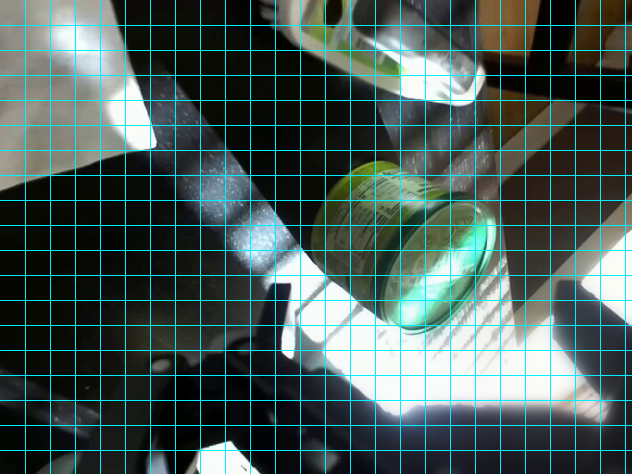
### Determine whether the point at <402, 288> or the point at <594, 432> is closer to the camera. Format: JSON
{"value": "point at <594, 432>"}

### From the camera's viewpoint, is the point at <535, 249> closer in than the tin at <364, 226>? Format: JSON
{"value": false}

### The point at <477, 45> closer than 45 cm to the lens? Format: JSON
{"value": true}

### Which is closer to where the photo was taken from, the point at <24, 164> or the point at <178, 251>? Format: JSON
{"value": "point at <24, 164>"}

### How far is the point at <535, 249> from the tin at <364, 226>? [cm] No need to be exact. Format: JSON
{"value_cm": 127}

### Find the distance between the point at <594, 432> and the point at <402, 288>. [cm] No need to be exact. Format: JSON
{"value_cm": 17}

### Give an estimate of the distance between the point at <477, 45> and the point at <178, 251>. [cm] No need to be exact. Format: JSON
{"value_cm": 22}

